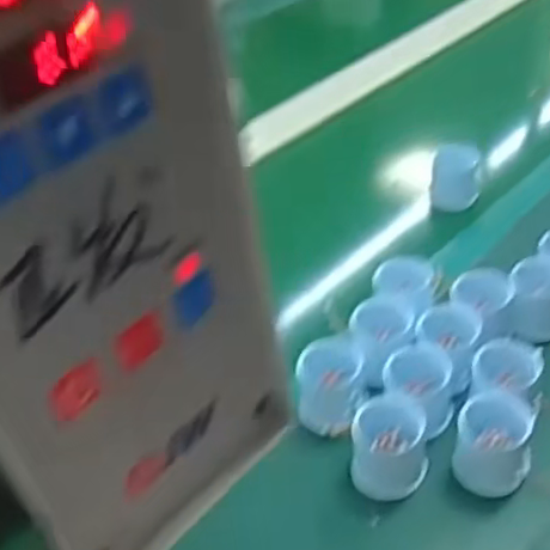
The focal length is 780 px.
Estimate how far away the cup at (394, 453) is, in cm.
58.4
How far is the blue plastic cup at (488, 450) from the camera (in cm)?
57.9
